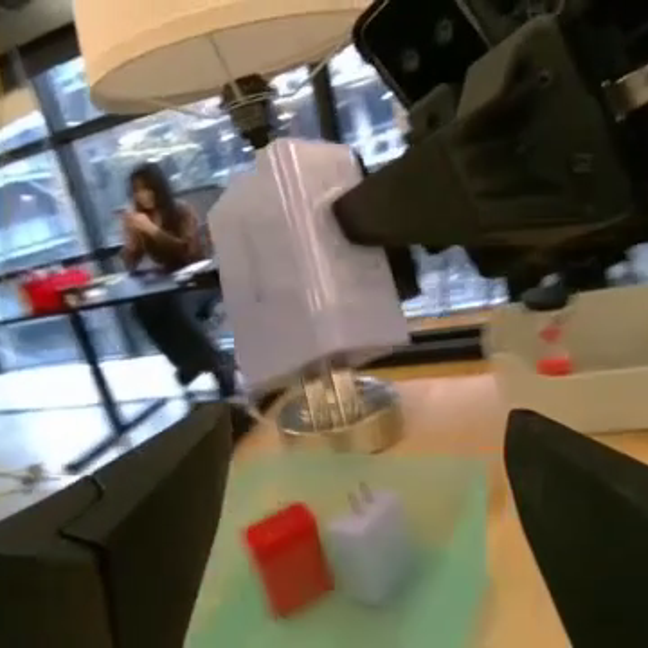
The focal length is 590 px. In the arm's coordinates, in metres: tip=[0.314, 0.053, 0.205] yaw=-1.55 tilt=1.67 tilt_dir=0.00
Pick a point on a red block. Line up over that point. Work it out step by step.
Red block: pixel (283, 540)
Going straight down, the gripper lands: below the picture
Offset right in the picture ≈ -0.067 m
Offset up in the picture ≈ 0.225 m
Picture right, in the arm's axes = (cos(yaw), sin(yaw)) = (cos(-1.55), sin(-1.55)) = (0.021, -1.000)
Picture up, in the arm's axes = (-sin(yaw), cos(yaw)) = (1.000, 0.021)
Move = offset right * picture right + offset up * picture up = -0.067 * (0.021, -1.000) + 0.225 * (1.000, 0.021) = (0.224, 0.072) m
Target = tip + move = (0.314, 0.053) + (0.224, 0.072) = (0.538, 0.125) m
Distance to move = sqrt(0.224^2 + 0.072^2) = 0.235 m
Lined up already (within 0.02 m)? 0.235 >= 0.02, so no
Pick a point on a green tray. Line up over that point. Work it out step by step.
Green tray: pixel (440, 485)
Going straight down, the gripper lands: below the picture
Offset right in the picture ≈ 0.039 m
Offset up in the picture ≈ 0.246 m
Picture right, in the arm's axes = (cos(yaw), sin(yaw)) = (cos(-1.55), sin(-1.55)) = (0.021, -1.000)
Picture up, in the arm's axes = (-sin(yaw), cos(yaw)) = (1.000, 0.021)
Move = offset right * picture right + offset up * picture up = 0.039 * (0.021, -1.000) + 0.246 * (1.000, 0.021) = (0.247, -0.034) m
Target = tip + move = (0.314, 0.053) + (0.247, -0.034) = (0.561, 0.019) m
Distance to move = sqrt(0.247^2 + (-0.034)^2) = 0.249 m
Lined up already (within 0.02 m)? 0.249 >= 0.02, so no
